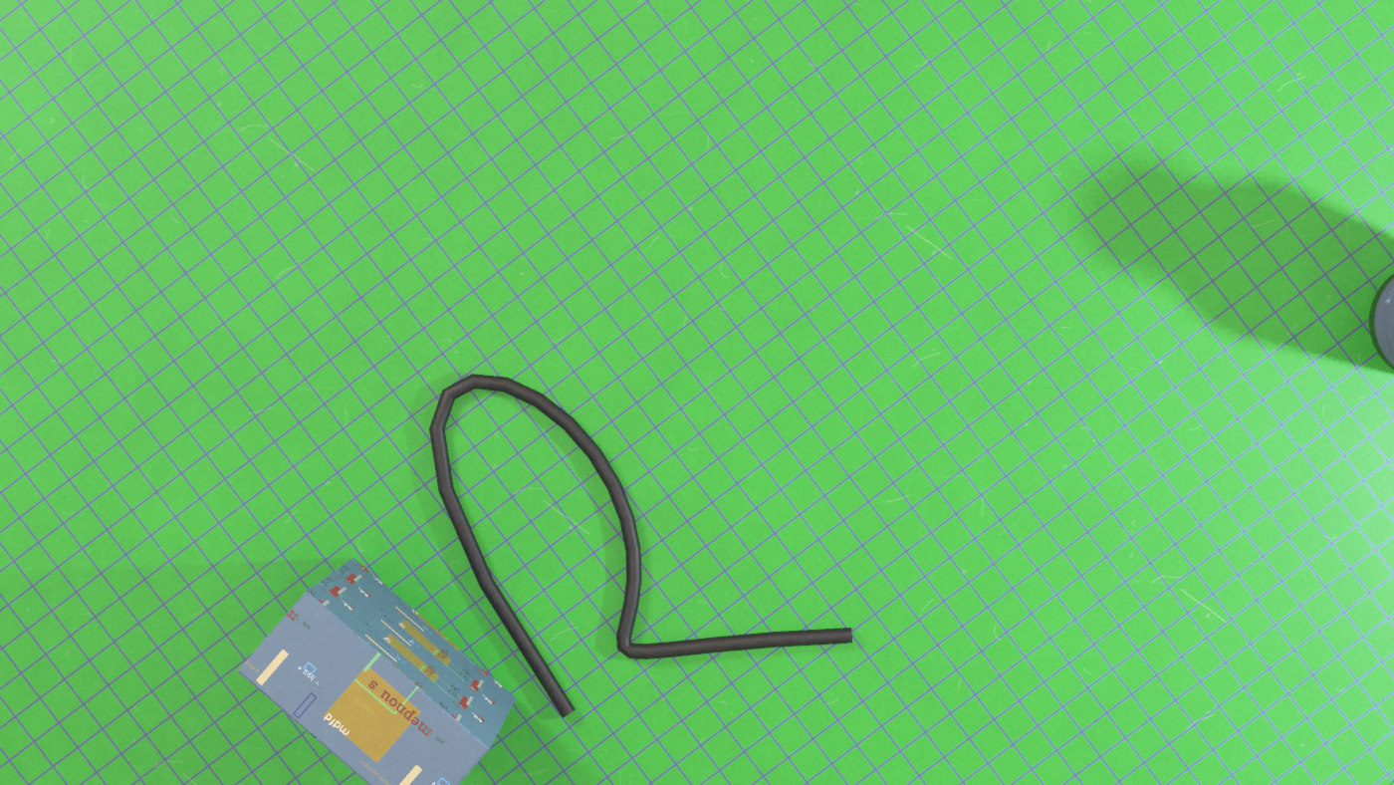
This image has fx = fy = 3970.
Q1. Please tell me the depth of the box at <378, 683> as seen from the camera.
A1. 4.8 ft

Q2. Work out how far the point at <354, 581> is from the camera's viewpoint.
A2. 5.2 ft

Q3. Say the depth of the point at <627, 524>.
A3. 5.3 ft

Q4. Say the depth of the point at <159, 26>.
A4. 5.4 ft

Q5. Tell me the distance from the camera to the point at <715, 649>.
A5. 5.4 ft

Q6. does the point at <996, 561> sit further than 10 ft away from the lens
(Y/N)
A6. N

Q7. the point at <607, 773> further than 10 ft from cam
(Y/N)
A7. N

